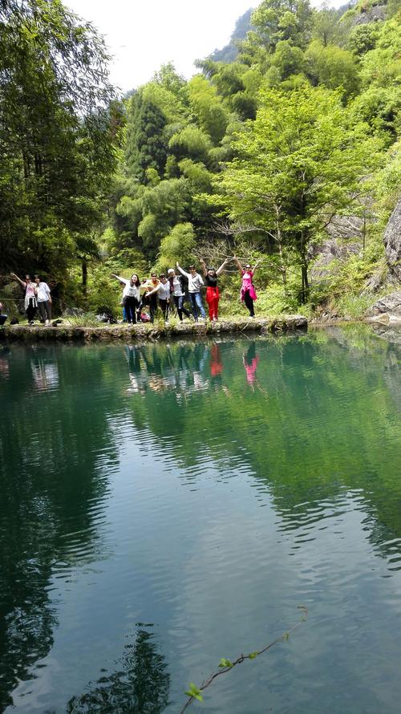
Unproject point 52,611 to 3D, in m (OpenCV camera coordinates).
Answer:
(-0.70, 1.20, 2.79)

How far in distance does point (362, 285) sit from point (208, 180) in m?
15.0

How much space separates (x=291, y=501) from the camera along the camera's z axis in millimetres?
3893

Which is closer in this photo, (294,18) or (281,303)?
(281,303)

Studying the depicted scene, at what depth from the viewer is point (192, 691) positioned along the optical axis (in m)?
1.78

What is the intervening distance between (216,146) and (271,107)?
1728 centimetres

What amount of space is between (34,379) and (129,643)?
7.82 metres

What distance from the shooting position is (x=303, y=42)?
41750 millimetres

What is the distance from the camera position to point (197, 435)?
5676 mm

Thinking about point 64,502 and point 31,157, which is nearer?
point 64,502

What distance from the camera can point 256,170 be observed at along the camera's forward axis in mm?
17719

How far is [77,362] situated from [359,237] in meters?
14.6

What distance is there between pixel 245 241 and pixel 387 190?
9.85 m

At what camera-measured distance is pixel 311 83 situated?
124ft

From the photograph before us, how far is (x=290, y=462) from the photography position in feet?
15.4

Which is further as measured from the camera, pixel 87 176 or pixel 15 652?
pixel 87 176

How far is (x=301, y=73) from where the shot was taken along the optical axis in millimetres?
36406

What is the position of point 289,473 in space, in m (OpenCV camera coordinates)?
(0.67, 0.87, 4.42)

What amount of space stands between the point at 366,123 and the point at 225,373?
2315 centimetres

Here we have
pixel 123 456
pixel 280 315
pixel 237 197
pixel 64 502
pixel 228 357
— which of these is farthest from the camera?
pixel 237 197

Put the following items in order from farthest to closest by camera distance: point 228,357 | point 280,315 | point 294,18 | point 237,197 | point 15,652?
point 294,18 > point 237,197 > point 280,315 > point 228,357 > point 15,652

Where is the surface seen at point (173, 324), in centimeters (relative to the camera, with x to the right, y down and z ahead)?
(-67, -81, 1469)

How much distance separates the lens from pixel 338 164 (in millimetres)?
16594
